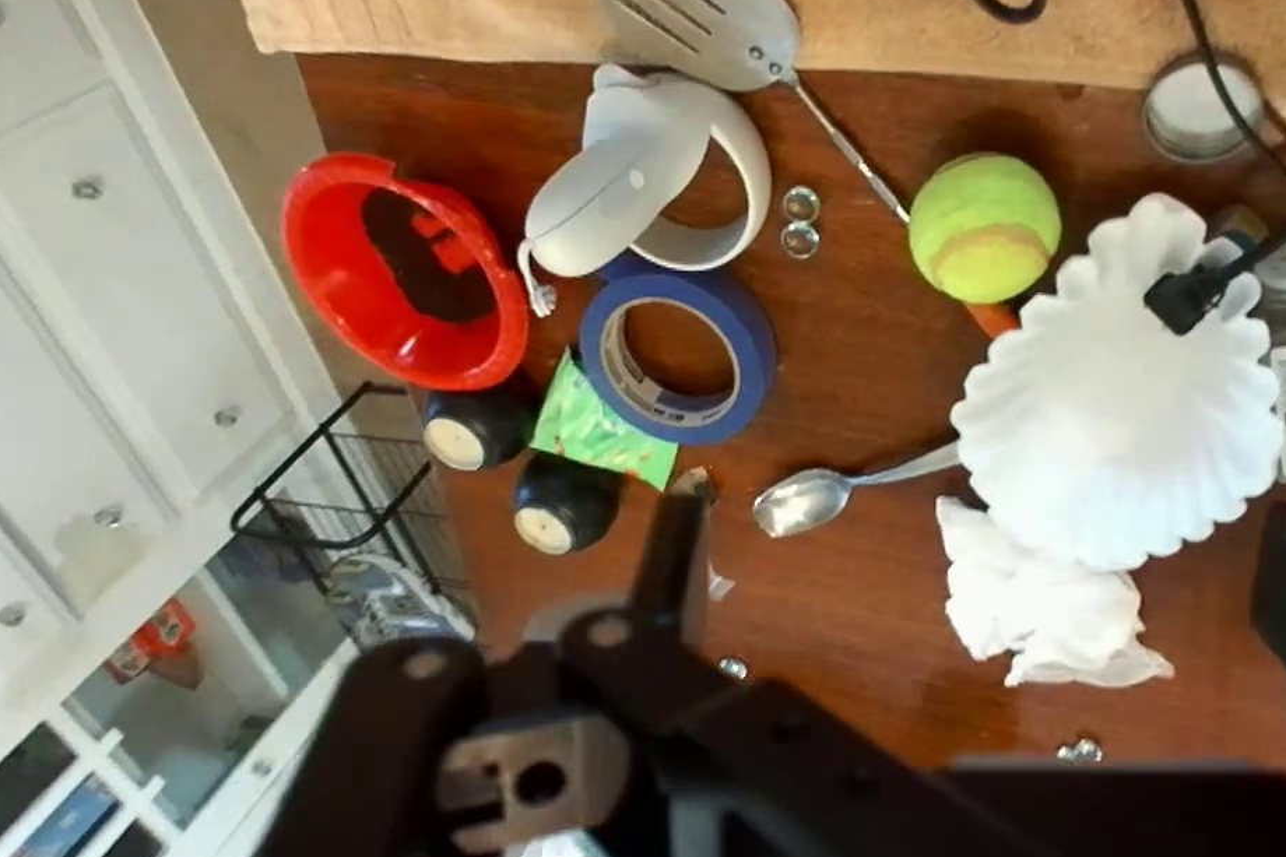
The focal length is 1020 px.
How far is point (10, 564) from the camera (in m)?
1.250
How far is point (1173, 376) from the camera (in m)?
0.451
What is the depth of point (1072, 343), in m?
0.463
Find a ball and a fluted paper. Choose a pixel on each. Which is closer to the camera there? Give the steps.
Ball: at (987, 225), depth ~ 41.6 cm
Fluted paper: at (1120, 397), depth ~ 46.6 cm
Comparison: 41.6 < 46.6
Closer: ball
